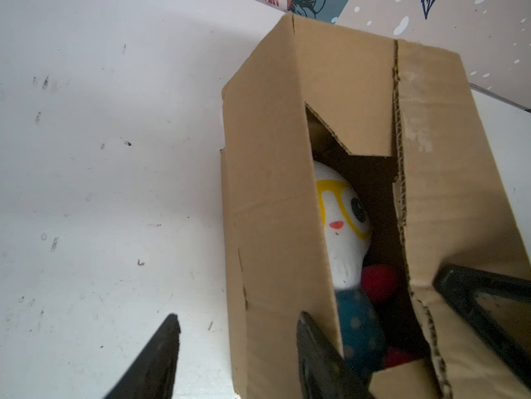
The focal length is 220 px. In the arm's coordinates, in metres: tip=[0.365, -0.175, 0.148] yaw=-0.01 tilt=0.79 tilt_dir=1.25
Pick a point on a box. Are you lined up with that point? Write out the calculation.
Box: at (362, 101)
Where the gripper would land if lowered vertically: (193, 288)
Error right in the picture ~ 0.075 m
Error up in the picture ~ 0.108 m
Picture right, in the arm's axes = (cos(yaw), sin(yaw)) = (cos(-0.01), sin(-0.01)) = (1.000, -0.010)
Picture up, in the arm's axes = (-sin(yaw), cos(yaw)) = (0.010, 1.000)
Move = error right * picture right + error up * picture up = 0.075 * (1.000, -0.010) + 0.108 * (0.010, 1.000) = (0.076, 0.107) m
Target = tip + move = (0.365, -0.175) + (0.076, 0.107) = (0.441, -0.068) m
Length of the move = sqrt(0.076**2 + 0.107**2) = 0.131 m
Lined up (within 0.02 m)? 0.131 >= 0.02, so no
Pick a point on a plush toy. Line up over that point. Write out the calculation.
Plush toy: at (345, 218)
Where the gripper would land if lowered vertically: (193, 288)
Error right in the picture ~ 0.098 m
Error up in the picture ~ 0.053 m
Picture right, in the arm's axes = (cos(yaw), sin(yaw)) = (cos(-0.01), sin(-0.01)) = (1.000, -0.010)
Picture up, in the arm's axes = (-sin(yaw), cos(yaw)) = (0.010, 1.000)
Move = error right * picture right + error up * picture up = 0.098 * (1.000, -0.010) + 0.053 * (0.010, 1.000) = (0.099, 0.052) m
Target = tip + move = (0.365, -0.175) + (0.099, 0.052) = (0.464, -0.123) m
Length of the move = sqrt(0.099**2 + 0.052**2) = 0.112 m
Already lined up (within 0.02 m)? 0.112 >= 0.02, so no
